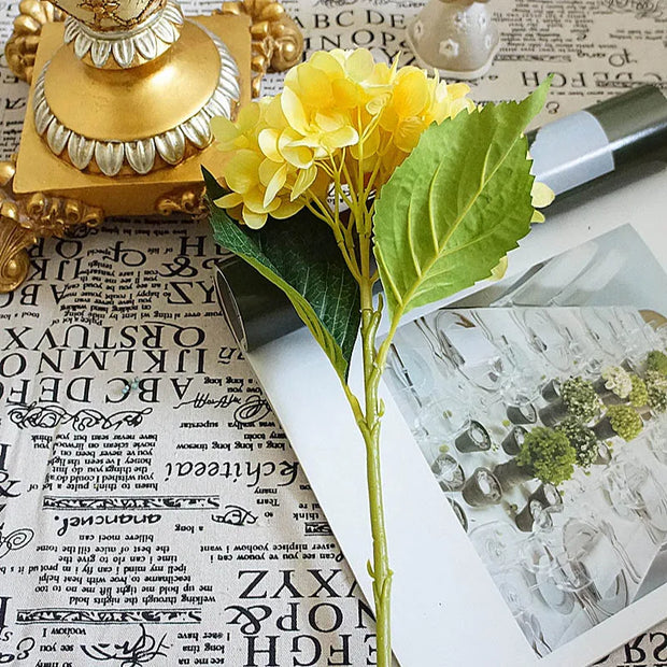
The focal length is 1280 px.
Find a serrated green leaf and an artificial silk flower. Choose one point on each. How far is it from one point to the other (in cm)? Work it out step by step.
Serrated green leaf: pixel (456, 204), depth ~ 71.4 cm
Artificial silk flower: pixel (331, 136), depth ~ 70.8 cm
Gap in the image plane ~ 7.9 cm
Depth gap = 71.4 - 70.8 = 0.6 cm
Distance = sqrt(gap in the image plane**2 + depth gap**2) = sqrt(7.9**2 + 0.6**2) = 7.9 cm
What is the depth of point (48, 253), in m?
0.882
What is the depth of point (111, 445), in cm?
80.6
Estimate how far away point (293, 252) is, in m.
0.772
